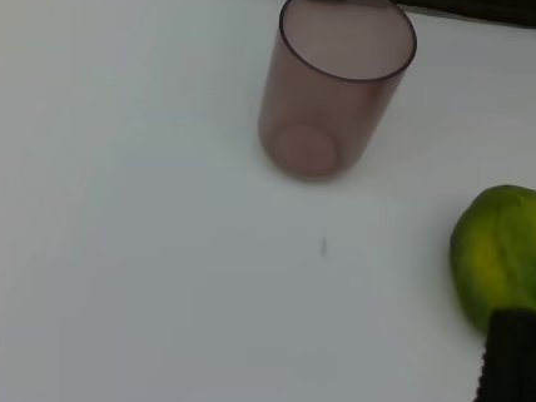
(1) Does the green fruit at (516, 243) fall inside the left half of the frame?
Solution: no
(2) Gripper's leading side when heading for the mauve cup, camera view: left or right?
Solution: right
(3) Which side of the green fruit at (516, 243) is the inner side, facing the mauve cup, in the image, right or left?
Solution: left
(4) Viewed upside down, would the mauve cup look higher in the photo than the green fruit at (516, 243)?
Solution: no
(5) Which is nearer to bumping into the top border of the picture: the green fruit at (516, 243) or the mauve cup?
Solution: the mauve cup
